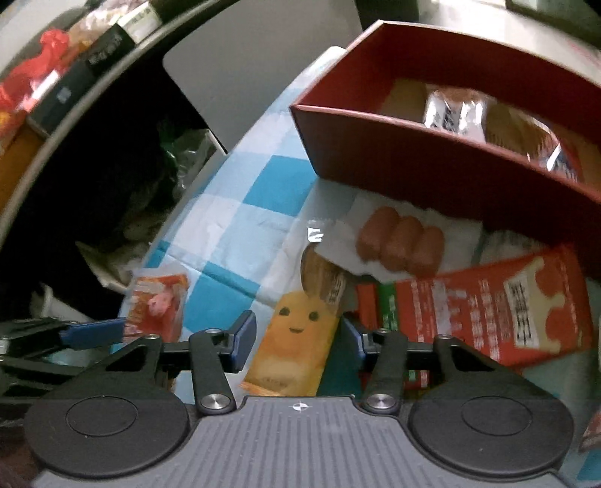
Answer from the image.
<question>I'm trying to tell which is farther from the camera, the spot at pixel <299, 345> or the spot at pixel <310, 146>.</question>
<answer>The spot at pixel <310, 146>.</answer>
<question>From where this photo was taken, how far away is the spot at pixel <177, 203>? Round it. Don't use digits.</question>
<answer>Thirty-six centimetres.</answer>
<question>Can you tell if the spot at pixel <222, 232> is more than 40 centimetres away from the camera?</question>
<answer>No.</answer>
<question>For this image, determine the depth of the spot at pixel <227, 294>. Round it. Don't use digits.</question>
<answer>Twenty centimetres.</answer>
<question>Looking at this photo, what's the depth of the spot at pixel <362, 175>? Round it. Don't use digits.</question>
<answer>Nineteen centimetres.</answer>
